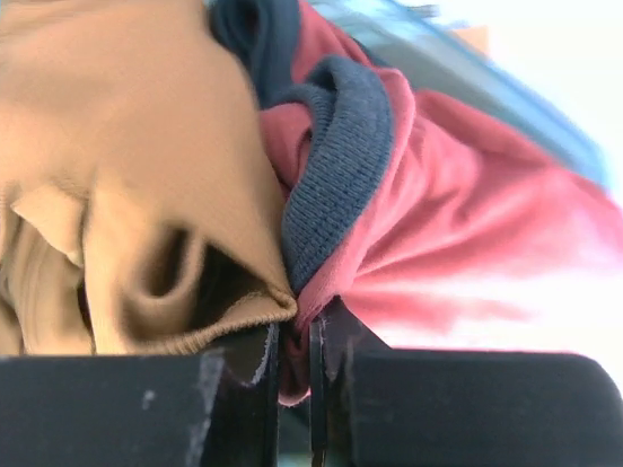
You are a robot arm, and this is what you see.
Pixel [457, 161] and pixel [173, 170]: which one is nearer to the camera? pixel [173, 170]
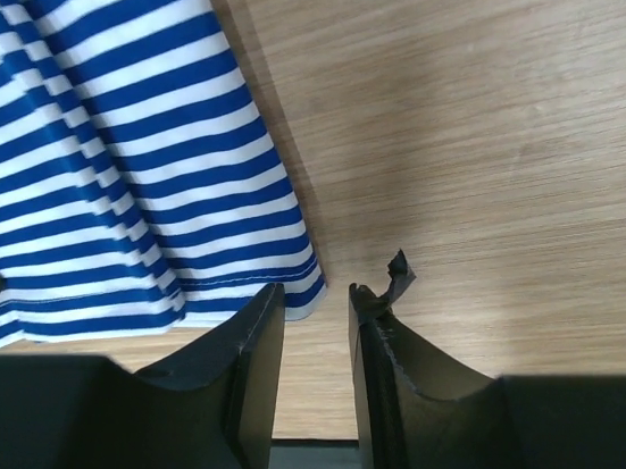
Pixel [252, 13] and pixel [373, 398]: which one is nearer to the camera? pixel [373, 398]
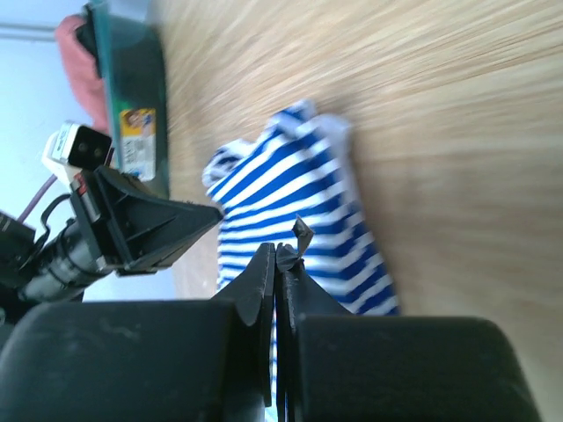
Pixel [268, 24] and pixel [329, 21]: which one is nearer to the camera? pixel [329, 21]
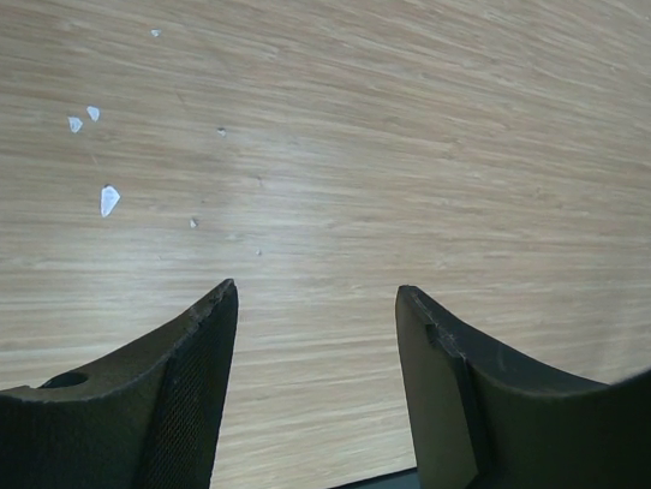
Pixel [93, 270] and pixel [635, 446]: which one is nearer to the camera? pixel [635, 446]
